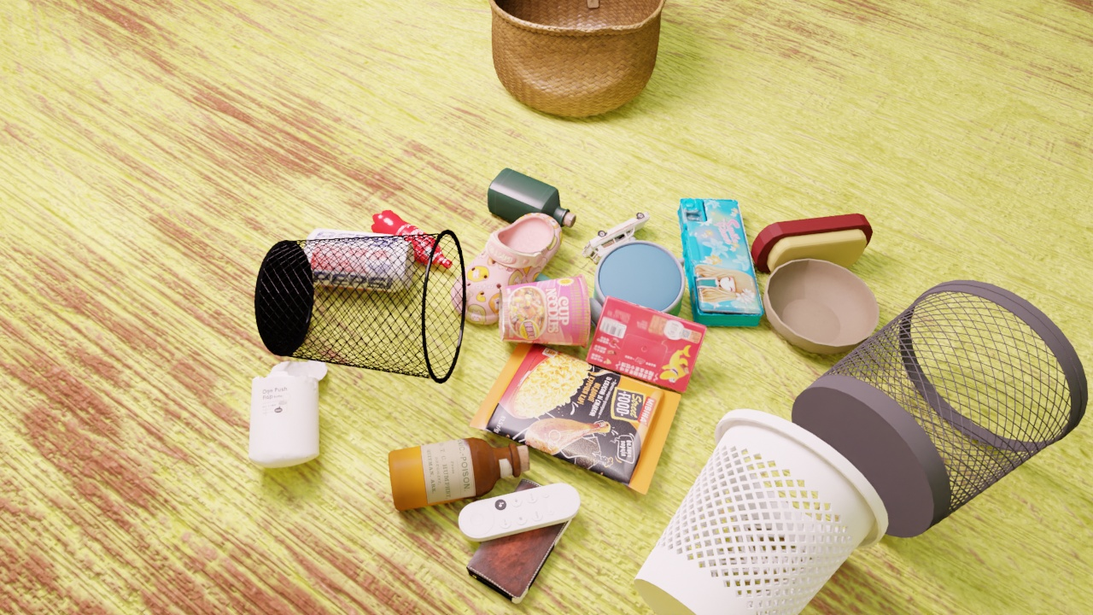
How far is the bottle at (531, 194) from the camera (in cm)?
116.3
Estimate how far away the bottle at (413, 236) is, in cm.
111.8
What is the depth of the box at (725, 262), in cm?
112.9
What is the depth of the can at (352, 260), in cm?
106.6
